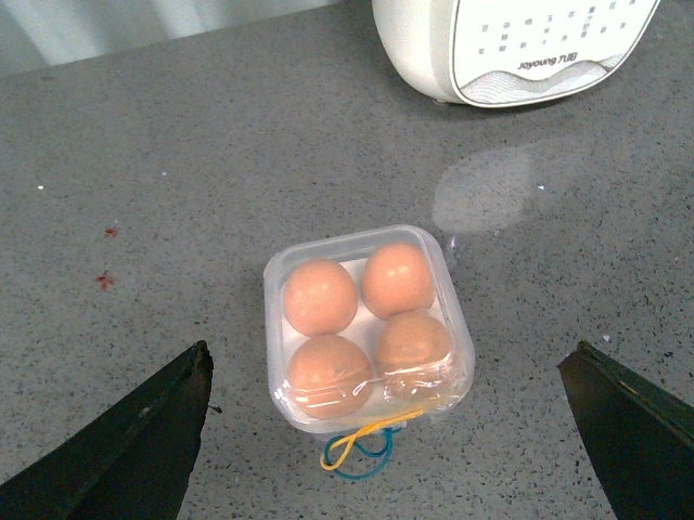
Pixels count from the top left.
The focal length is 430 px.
Please report the distance between the lens and the spot at pixel (318, 205). Report lengths in cm.

33.5

Is the spot at pixel (557, 38) farther from the camera than the spot at pixel (171, 170)? (Y/N)

N

Would the spot at pixel (229, 68) be farther from the viewpoint than the spot at pixel (76, 381)? (Y/N)

Y

The spot at pixel (662, 340): less than 10 centimetres from camera? (Y/N)

N

From the camera, how far is the spot at pixel (210, 468)? Report lengths in cm.

23.5

how far between the spot at pixel (318, 205) and the spot at pixel (557, 38)
Report lengths in cm.

21.1

What is the Euclidean distance between the spot at pixel (76, 381) and the spot at pixel (171, 170)? Report lengths in cm.

18.9

The spot at pixel (662, 340) and the spot at pixel (210, 468): distance? Report lengths in cm.

26.8

